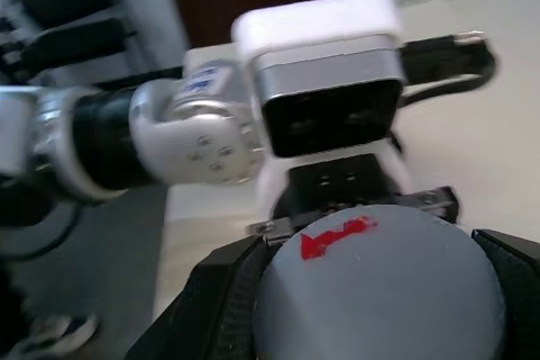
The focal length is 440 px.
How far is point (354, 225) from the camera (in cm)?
9.4
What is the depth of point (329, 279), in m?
0.09
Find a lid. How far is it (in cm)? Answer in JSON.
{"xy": [377, 311], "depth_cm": 7.9}
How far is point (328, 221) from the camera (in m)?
0.10
